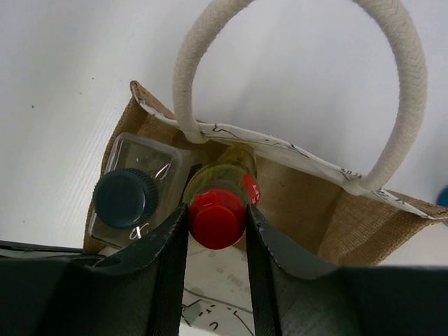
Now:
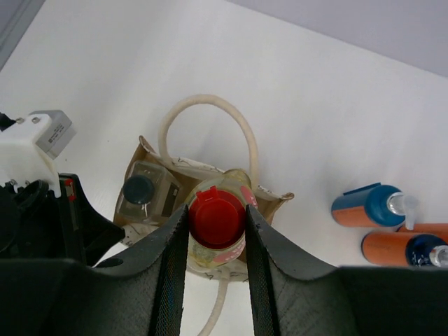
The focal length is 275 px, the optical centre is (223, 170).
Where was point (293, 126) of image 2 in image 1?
[392, 65]
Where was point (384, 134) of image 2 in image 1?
out of view
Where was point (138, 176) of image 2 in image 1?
[123, 173]
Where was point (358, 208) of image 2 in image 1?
out of view
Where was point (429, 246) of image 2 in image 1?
out of view
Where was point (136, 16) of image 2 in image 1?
out of view
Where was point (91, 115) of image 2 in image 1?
[67, 38]
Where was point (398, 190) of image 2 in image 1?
out of view
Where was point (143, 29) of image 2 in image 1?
out of view
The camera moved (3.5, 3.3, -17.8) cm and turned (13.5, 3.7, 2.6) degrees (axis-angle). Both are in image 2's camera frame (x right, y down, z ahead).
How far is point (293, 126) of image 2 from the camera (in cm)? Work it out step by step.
In image 1: (392, 65)
Lens distortion: small
Without the rotation = (392, 65) rotated by (-13.5, -3.7, -2.6) degrees = (356, 130)
Disparity in x = 356 − 293 = 63 px
Pixels from centre = 356 − 223 = 133 px
Depth = (focal length × move right − pixels from centre × move ahead) / disparity = (275 × 3.5 − 133 × (-17.8)) / 63 = (962.5 − (-2367.4)) / 63 = 3329.9 / 63 = 52.9 cm
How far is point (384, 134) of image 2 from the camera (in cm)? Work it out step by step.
In image 1: out of view, so can't triangulate
Estimated depth ≈ 51.4 cm
